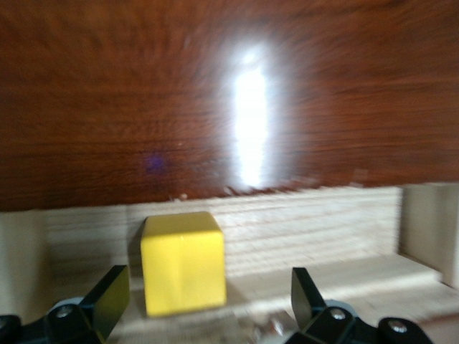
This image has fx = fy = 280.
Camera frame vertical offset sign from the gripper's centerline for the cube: Up
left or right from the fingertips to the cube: Left
